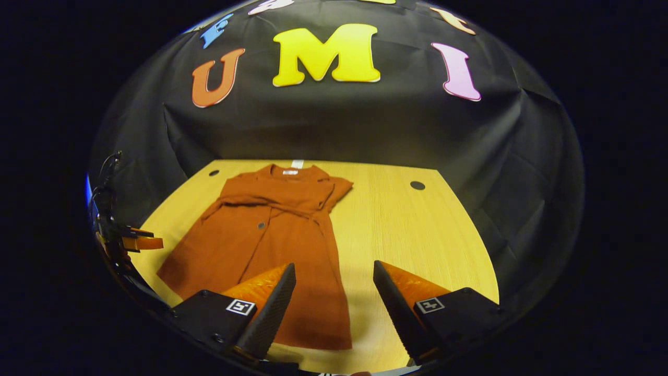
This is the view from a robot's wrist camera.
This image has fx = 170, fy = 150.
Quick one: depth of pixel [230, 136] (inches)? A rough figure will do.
24 in
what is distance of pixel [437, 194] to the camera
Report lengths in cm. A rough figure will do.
50 cm
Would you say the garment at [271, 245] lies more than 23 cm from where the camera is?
yes
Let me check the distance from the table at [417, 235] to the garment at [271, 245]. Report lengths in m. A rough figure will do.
0.34 m
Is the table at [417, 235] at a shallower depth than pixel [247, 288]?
no
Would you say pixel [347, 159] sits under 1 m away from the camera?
yes
